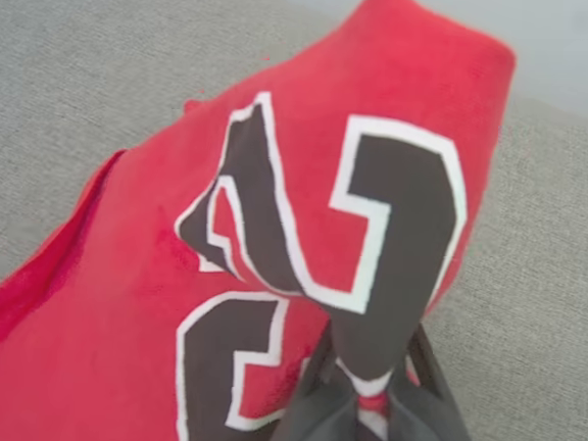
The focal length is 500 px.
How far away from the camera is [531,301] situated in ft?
0.83

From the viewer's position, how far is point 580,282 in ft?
0.86

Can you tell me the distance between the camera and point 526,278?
259 mm

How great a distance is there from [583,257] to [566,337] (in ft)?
0.17

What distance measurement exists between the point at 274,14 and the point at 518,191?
0.20 meters

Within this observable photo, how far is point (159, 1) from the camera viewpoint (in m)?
0.35

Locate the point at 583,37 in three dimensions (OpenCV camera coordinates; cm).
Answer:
(27.6, -17.7, 44.8)

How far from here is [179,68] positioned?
0.32 metres

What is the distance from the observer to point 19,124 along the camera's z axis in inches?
11.31

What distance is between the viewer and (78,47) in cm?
32.0

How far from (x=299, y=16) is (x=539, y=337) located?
26.5 centimetres

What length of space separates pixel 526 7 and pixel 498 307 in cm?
33.6

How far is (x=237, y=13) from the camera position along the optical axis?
0.35 meters

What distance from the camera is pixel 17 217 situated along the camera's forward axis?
0.26 metres

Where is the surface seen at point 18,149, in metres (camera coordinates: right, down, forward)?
(-0.141, -0.037, 0.279)

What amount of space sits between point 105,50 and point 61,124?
61 mm

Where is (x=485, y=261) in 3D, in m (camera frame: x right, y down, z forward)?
(0.103, 0.022, 0.262)

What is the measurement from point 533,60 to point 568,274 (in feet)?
1.03
